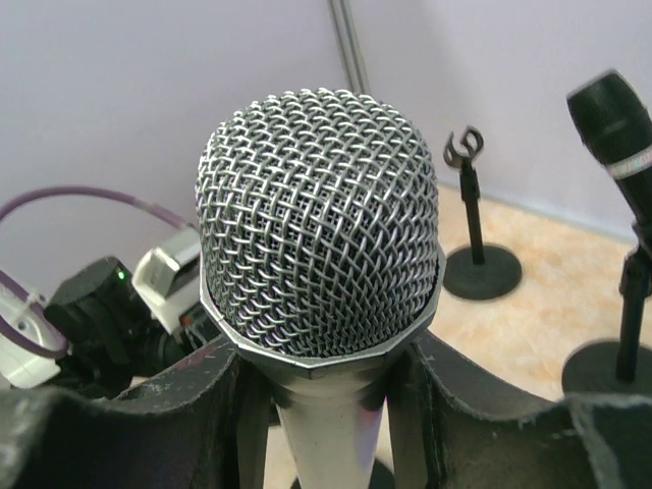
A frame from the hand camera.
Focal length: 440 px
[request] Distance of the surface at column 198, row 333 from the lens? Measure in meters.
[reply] 0.320 meters.
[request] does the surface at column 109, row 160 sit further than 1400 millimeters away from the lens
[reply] No.
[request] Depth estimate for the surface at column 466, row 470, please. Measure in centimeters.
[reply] 5.6 centimeters.
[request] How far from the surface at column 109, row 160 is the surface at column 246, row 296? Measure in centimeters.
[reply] 73.6 centimeters.
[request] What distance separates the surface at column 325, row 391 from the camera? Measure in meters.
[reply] 0.097 meters.
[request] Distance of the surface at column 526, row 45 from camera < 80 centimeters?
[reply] Yes.
